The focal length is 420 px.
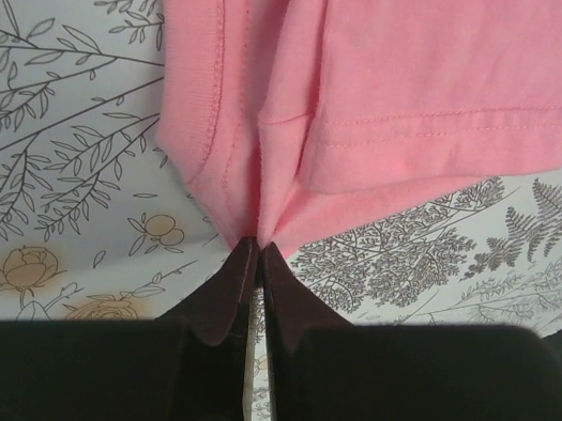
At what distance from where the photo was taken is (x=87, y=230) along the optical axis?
0.133 metres

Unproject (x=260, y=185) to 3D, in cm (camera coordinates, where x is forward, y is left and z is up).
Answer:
(13.4, 0.7, 0.8)

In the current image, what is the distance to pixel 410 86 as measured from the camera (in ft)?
0.448

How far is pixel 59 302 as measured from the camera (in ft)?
0.489

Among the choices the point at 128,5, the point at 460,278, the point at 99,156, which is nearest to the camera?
the point at 128,5

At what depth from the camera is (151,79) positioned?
0.110 metres

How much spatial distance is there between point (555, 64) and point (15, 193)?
0.187m

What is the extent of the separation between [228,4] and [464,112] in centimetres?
9.4

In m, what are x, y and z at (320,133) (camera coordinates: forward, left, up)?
(0.130, -0.012, 0.024)

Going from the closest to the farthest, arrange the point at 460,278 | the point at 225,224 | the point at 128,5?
the point at 128,5 → the point at 225,224 → the point at 460,278

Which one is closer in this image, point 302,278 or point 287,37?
point 287,37

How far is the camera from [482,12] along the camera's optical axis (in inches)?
5.15

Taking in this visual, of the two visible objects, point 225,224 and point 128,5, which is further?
point 225,224

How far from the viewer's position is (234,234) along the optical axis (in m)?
0.144

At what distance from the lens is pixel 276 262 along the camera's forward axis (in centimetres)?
11.7

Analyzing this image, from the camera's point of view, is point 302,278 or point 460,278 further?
point 460,278

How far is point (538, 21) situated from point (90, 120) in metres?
0.146

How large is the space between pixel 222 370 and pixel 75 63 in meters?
0.088

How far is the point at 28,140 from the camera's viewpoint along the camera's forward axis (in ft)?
0.354

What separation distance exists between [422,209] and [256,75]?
4.21 inches

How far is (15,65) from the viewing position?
0.314 ft

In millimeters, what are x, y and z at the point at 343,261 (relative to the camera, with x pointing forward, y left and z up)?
(193, -28, -23)
